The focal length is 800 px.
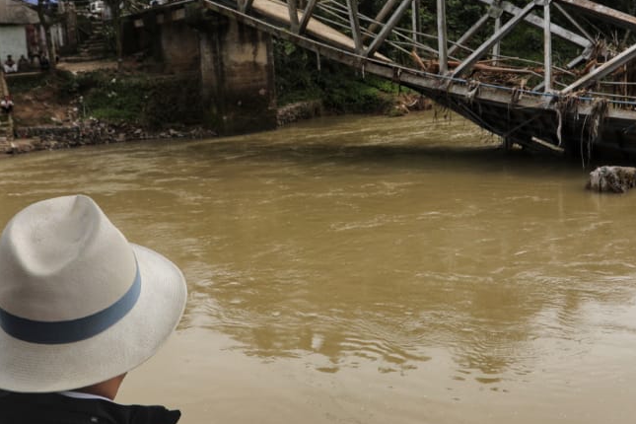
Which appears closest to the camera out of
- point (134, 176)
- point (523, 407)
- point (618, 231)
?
point (523, 407)

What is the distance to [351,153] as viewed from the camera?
16.4m

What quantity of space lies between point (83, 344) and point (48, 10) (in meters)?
26.9

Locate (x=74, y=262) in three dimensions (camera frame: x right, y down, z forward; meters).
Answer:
(-0.43, 0.09, 1.46)

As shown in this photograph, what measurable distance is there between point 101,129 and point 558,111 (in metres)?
13.5

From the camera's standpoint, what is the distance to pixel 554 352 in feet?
17.7

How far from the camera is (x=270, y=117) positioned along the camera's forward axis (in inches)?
868

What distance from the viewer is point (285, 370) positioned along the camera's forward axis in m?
5.54

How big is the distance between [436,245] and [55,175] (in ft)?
33.7

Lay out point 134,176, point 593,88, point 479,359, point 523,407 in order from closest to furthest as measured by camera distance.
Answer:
point 523,407 < point 479,359 < point 593,88 < point 134,176

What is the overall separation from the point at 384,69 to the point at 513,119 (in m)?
2.51

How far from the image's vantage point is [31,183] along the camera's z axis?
51.1 ft

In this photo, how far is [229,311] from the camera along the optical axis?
7044 mm

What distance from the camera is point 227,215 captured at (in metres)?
11.2

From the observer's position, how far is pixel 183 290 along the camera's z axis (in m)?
1.77

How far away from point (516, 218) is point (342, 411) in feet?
18.2

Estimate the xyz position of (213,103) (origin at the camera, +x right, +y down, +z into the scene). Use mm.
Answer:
(-2766, -2950, 21363)

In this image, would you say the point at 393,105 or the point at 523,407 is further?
the point at 393,105

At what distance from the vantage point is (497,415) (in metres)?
4.52

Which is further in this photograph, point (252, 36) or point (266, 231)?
point (252, 36)

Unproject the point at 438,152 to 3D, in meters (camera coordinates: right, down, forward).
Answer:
(2.42, -1.21, 15.83)

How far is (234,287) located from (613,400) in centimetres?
406

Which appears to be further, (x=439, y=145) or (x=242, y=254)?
(x=439, y=145)
